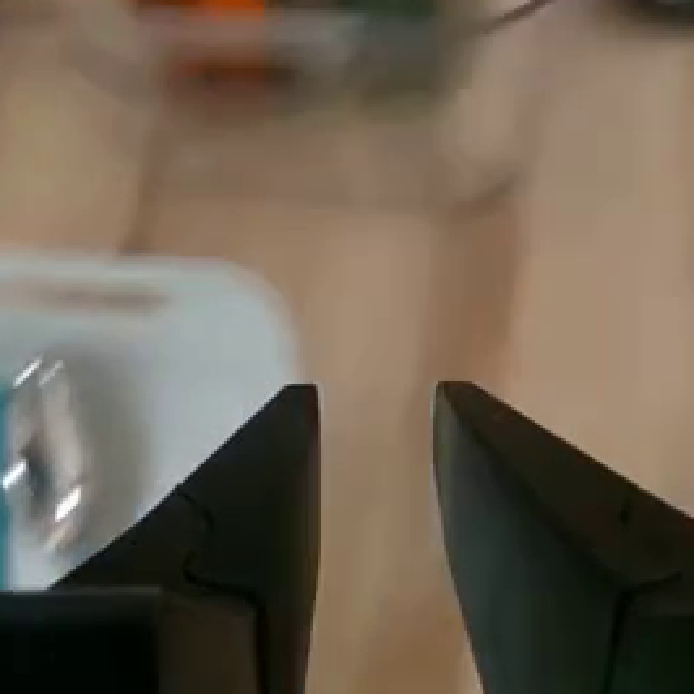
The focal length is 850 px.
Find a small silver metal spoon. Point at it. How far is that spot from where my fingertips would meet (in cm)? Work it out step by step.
Where the fingertips would meet: at (389, 422), depth ≈ 11.0 cm
Small silver metal spoon: at (48, 470), depth ≈ 25.9 cm
Ahead = object depth - fingertip depth = 25.9 - 11.0 = 14.9 cm
Right of the fingertips ≈ -9.1 cm
Down from the fingertips ≈ 4.1 cm
Total distance = sqrt(ahead^2 + right^2 + down^2) = sqrt(14.9^2 + (-9.1)^2 + 4.1^2) = 17.9 cm
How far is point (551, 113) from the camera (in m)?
0.28
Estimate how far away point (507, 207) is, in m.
0.27
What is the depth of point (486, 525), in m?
0.08
